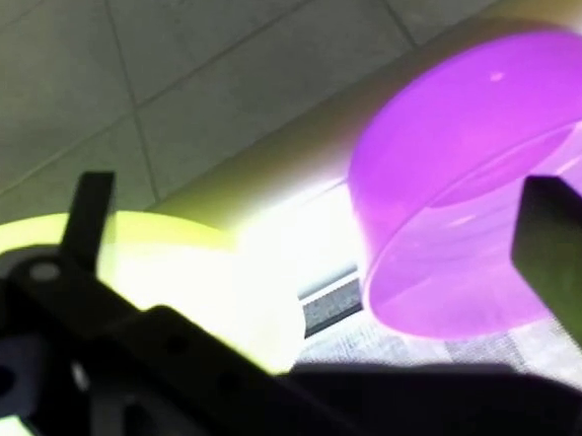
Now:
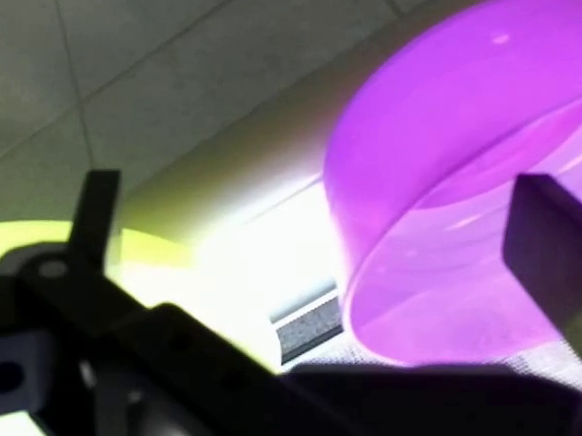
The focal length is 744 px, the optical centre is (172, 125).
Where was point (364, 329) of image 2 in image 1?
[380, 307]
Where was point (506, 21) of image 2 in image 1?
[502, 61]
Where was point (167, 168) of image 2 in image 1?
[214, 169]
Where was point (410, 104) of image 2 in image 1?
[421, 126]
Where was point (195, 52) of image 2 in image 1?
[237, 69]
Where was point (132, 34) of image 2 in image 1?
[181, 51]
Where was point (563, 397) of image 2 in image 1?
on the gripper
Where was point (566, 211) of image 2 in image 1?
on the gripper
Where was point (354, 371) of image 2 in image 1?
on the gripper
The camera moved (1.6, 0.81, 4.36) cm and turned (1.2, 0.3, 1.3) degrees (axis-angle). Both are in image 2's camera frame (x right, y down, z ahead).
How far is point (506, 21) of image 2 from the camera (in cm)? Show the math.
In image 1: (502, 61)
Lens distortion: small
Without the rotation = (502, 61) rotated by (-1.2, -0.3, -1.3) degrees = (495, 69)
Shift in y = 69 - 21 = 48 px
Pixels from centre = 69 - 125 = -56 px
Depth = (focal length · move down - pixels from centre · move ahead) / shift = (744 · 0.81 - (-56) · 4.36) / 48 = (602.64 - (-244.16)) / 48 = 846.8 / 48 = 17.6 cm
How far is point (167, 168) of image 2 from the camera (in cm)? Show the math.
In image 1: (214, 169)
Lens distortion: small
Without the rotation = (214, 169) rotated by (-1.2, -0.3, -1.3) degrees = (211, 184)
Shift in x = 211 - 167 = 44 px
Pixels from centre = 211 - 172 = 39 px
Depth = (focal length · move right - pixels from centre · move ahead) / shift = (744 · 1.6 - 39 · 4.36) / 44 = (1190.4 - 170.04) / 44 = 1020.36 / 44 = 23.2 cm
